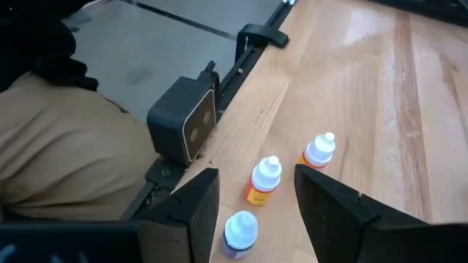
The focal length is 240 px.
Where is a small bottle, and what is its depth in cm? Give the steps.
Position in the image: (265, 178)
Edges: (251, 175), (277, 185)
Span in pixels = √((277 − 251)² + (185 − 175)²) = 28 px
Physical span ≈ 1.7 cm
Distance from the camera = focal length × physical span ÷ span in pixels = 240 × 1.7 ÷ 28 = 14.6 cm
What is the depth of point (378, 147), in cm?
21.3
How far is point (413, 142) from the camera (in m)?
0.222
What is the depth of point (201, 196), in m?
0.072
